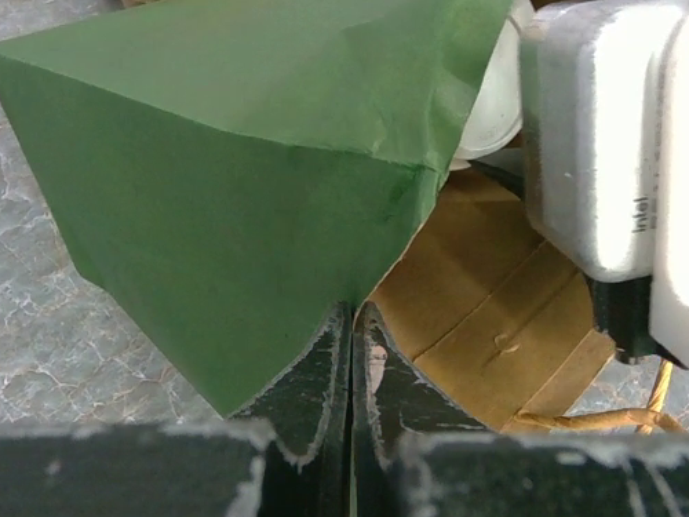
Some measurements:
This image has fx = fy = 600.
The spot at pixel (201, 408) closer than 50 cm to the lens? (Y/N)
Y
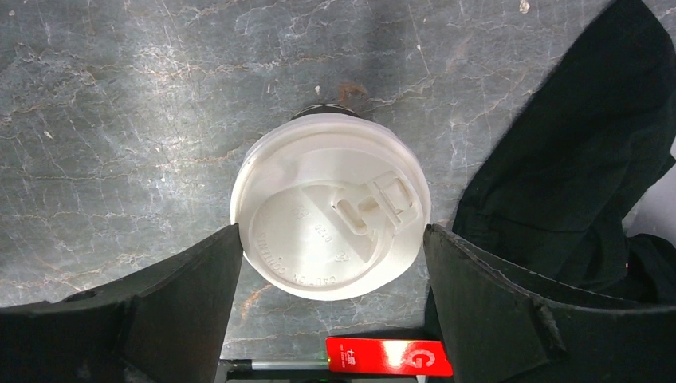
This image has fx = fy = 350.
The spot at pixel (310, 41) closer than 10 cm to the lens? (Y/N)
N
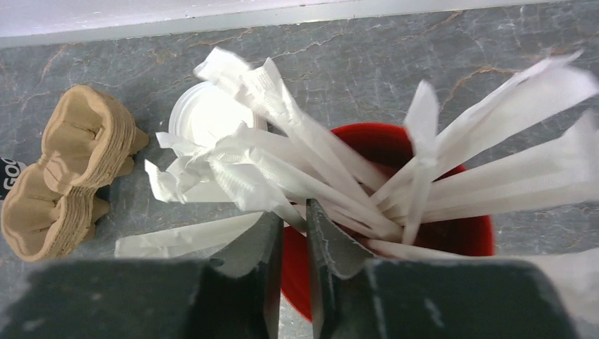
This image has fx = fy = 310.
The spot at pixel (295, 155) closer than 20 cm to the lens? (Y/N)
Y
